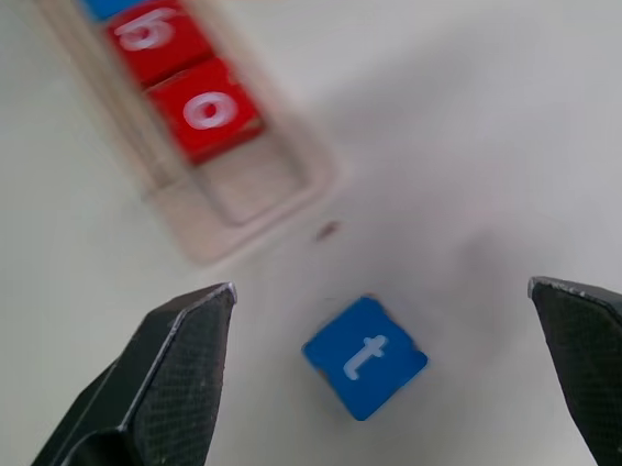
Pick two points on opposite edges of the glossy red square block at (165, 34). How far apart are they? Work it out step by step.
Physical size ~ 3.0 cm
Edges: (122, 57), (194, 20)
Apparent size = sqrt((194 - 122)**2 + (57 - 20)**2) = 81 px
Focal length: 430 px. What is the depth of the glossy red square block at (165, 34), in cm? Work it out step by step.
Distance = focal length * physical size / apparent size = 430 * 3.0 / 81 = 15.9 cm
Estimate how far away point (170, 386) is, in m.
0.07
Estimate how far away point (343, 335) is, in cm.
14.0
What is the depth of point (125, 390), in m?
0.06
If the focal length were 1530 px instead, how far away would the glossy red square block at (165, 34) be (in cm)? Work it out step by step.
Distance = focal length * physical size / apparent size = 1530 * 3.0 / 81 = 56.7 cm
